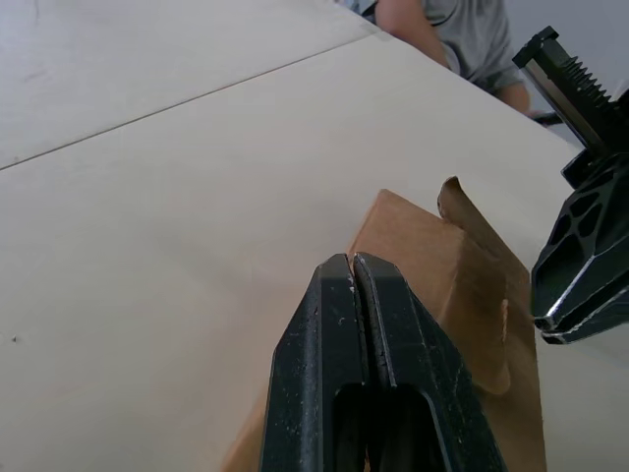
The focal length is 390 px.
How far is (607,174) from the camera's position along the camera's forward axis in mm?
113

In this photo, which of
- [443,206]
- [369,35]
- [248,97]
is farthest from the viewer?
[369,35]

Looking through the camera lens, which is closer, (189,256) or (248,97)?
(189,256)

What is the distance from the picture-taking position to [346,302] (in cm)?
7.0

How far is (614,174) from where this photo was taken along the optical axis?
0.106m

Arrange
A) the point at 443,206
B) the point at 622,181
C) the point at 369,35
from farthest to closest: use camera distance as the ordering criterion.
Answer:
the point at 369,35
the point at 443,206
the point at 622,181

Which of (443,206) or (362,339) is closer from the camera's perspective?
(362,339)

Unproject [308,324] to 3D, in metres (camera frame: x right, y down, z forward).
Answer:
(-0.001, 0.015, 0.067)

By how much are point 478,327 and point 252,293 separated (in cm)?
9.3

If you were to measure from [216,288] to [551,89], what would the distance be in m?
0.150

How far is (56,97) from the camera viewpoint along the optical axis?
0.722 ft

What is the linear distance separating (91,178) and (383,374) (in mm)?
178

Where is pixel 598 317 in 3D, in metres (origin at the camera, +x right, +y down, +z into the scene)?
(0.062, 0.018, 0.083)

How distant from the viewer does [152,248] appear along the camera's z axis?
0.165m

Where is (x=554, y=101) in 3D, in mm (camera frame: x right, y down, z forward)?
(89, -50, 141)

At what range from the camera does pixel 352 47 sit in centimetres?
45.8

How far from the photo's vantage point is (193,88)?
27.4 centimetres

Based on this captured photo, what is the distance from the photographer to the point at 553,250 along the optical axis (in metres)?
0.100

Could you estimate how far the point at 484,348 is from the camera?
0.105 meters

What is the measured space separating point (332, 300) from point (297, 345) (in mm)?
11

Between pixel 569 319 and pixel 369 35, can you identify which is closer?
pixel 569 319

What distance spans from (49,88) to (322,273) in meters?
0.234
